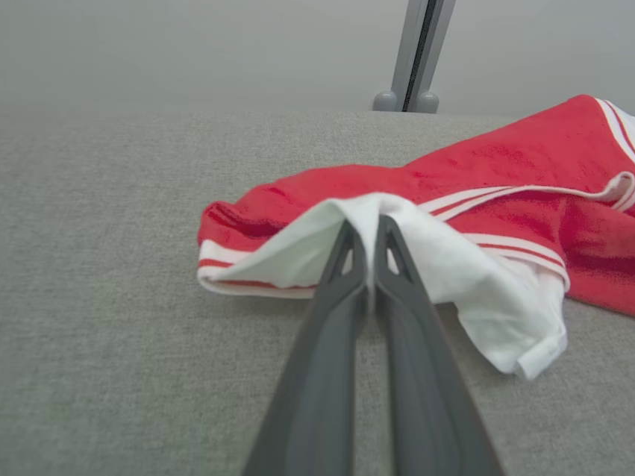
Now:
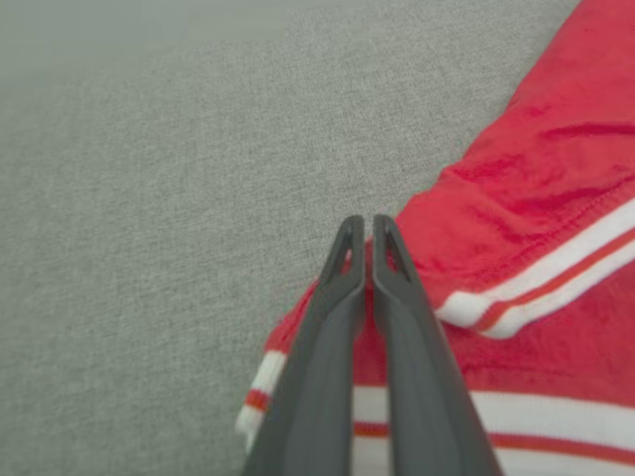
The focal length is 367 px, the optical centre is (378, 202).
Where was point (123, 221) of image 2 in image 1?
[29, 263]
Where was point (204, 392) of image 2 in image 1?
[43, 445]
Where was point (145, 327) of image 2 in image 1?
[10, 369]
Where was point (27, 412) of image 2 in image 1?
out of view
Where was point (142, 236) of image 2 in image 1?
[42, 281]
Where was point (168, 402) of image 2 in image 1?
[4, 447]
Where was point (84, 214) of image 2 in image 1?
out of view
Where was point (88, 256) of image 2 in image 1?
out of view
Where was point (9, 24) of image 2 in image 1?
out of view
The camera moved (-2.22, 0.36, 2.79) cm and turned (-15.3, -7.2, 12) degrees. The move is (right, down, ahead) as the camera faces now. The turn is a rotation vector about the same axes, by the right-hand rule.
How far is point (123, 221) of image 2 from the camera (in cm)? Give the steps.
Match in image 1: (29, 263)
Lens distortion: too large to triangulate
Estimated depth ≈ 15.3 cm
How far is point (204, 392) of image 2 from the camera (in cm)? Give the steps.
Match in image 1: (43, 445)
Lens distortion: too large to triangulate
Estimated depth ≈ 11.5 cm
